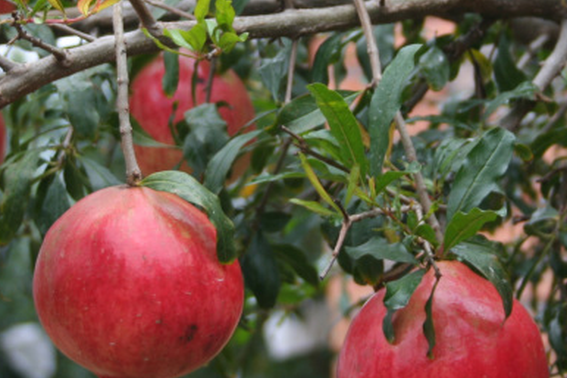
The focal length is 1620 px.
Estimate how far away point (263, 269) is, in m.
0.764
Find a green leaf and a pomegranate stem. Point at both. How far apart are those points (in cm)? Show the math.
Green leaf: pixel (389, 102), depth ≈ 65.8 cm
Pomegranate stem: pixel (124, 99), depth ≈ 64.6 cm
Difference in the image plane ≈ 10.6 cm
Depth difference = 65.8 - 64.6 = 1.2 cm
Straight-line distance = sqrt(difference in the image plane^2 + depth difference^2) = sqrt(10.6^2 + 1.2^2) = 10.7 cm
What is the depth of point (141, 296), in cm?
62.8
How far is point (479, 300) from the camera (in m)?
0.644
